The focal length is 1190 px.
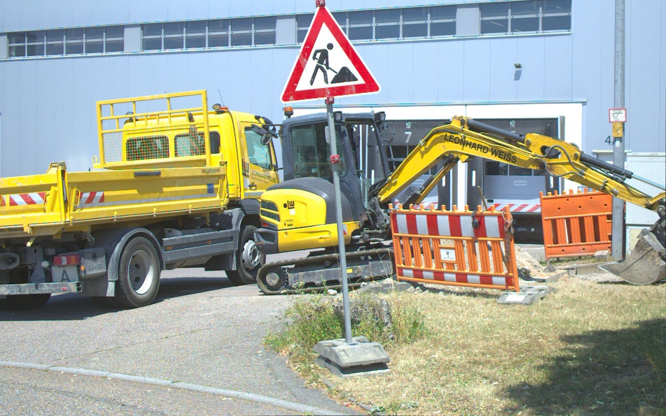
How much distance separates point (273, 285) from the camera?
16.4 metres

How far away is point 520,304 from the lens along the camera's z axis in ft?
43.5

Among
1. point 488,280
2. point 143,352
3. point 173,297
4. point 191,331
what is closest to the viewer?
point 143,352

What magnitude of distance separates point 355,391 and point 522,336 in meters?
2.62

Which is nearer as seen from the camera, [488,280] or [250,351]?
[250,351]

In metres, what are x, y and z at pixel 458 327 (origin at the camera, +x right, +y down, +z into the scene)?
(1.28, 1.24, 11.99)

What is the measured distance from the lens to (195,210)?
56.0 feet

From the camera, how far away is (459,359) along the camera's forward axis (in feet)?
32.1

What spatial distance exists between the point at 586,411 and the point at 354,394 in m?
1.93

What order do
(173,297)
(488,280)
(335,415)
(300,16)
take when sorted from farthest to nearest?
(300,16) → (173,297) → (488,280) → (335,415)

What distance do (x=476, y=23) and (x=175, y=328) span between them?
31.2m

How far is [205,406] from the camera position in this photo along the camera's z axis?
352 inches

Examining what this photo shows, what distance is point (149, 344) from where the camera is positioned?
12.7 m

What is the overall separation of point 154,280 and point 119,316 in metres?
1.27

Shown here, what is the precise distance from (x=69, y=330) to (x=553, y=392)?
23.9ft

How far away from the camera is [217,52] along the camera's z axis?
48.1m

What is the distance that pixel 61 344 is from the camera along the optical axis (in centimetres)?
1293

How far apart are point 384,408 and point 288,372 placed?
1.97 metres

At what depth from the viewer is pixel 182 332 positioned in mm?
13227

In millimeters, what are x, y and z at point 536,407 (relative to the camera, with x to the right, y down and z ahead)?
(1358, 1335, 7845)

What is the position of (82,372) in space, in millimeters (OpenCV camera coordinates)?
(-2308, 1555, 11030)

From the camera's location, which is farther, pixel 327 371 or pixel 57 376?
pixel 57 376

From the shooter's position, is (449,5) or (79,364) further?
(449,5)
